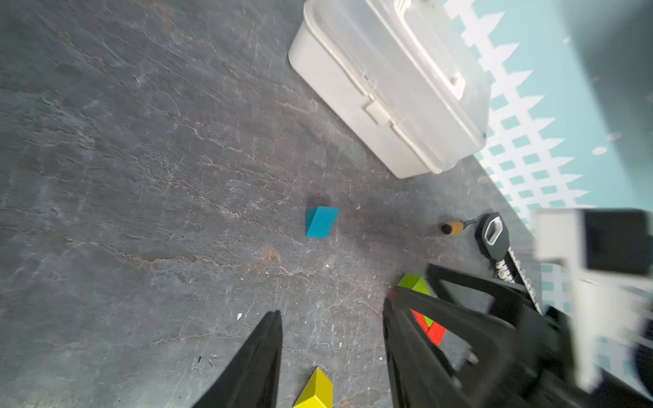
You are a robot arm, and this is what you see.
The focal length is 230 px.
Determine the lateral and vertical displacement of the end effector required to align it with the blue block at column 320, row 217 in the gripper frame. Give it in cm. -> left: 1.0 cm; down: 5.0 cm
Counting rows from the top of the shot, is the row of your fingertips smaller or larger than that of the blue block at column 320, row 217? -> larger
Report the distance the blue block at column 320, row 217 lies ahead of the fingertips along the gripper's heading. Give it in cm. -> around 16.4 cm
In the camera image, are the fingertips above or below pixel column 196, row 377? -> above
